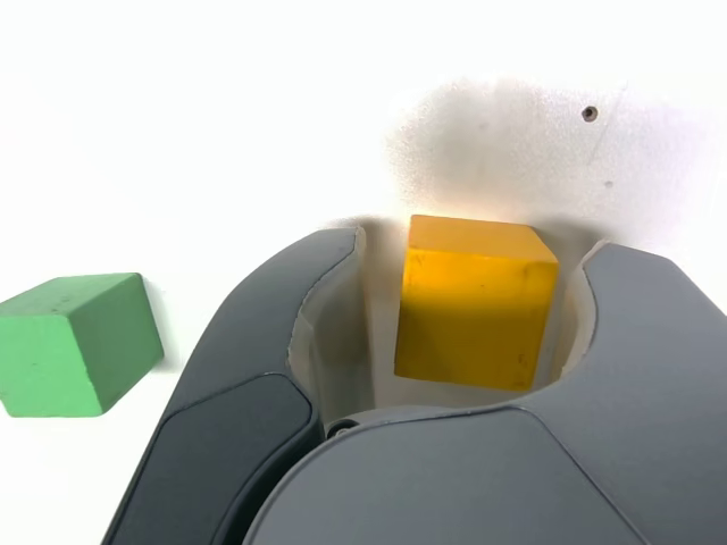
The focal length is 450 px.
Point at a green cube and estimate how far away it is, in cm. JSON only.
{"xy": [77, 344], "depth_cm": 14.5}
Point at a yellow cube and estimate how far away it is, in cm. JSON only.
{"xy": [475, 300], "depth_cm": 12.0}
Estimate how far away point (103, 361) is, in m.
0.15
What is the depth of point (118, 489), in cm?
22.3
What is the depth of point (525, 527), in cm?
4.9
